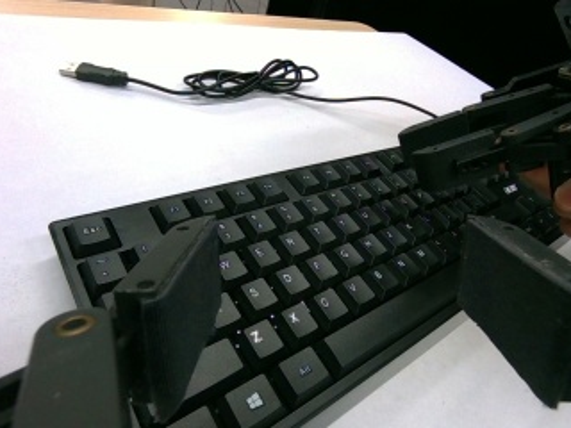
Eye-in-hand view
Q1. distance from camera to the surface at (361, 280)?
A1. approx. 19.0 centimetres

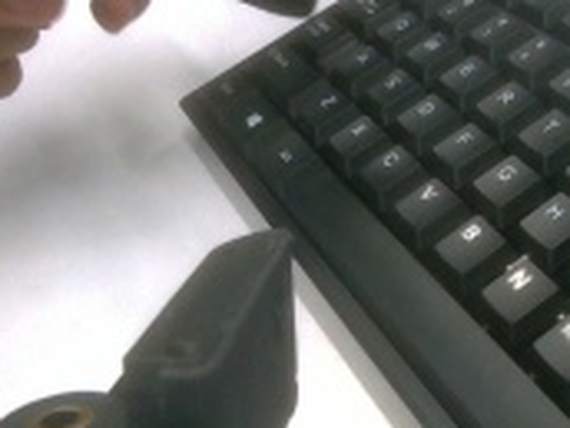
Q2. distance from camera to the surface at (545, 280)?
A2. approx. 15.7 centimetres

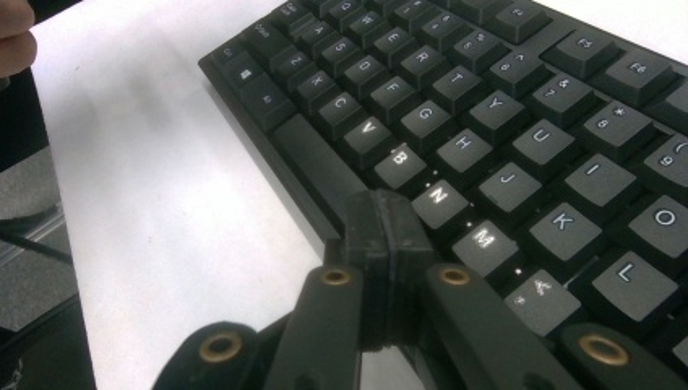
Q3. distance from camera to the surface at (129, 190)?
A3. approx. 17.0 centimetres

